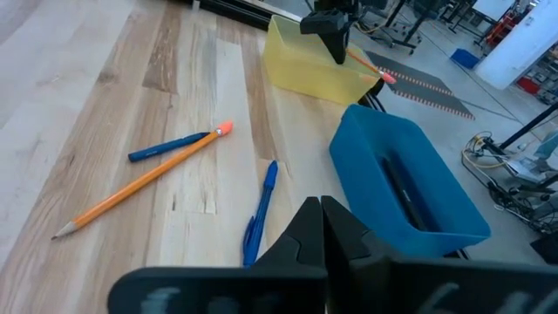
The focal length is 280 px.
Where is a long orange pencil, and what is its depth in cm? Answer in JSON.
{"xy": [223, 129], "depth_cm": 32.0}
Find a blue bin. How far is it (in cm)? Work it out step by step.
Position in the image: (462, 56)
Edges: (455, 52), (475, 65)
Size in pixels = sqrt((475 - 455)^2 + (65 - 52)^2) = 24 px
Actual size ≈ 44.4 cm
Distance from the camera = focal length * actual size / size in pixels = 280 * 44.4 / 24 = 518.0 cm
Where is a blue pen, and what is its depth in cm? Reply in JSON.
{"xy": [255, 229], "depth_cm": 25.0}
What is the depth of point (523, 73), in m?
5.118
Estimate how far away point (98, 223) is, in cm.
20.6
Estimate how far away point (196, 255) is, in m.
0.220
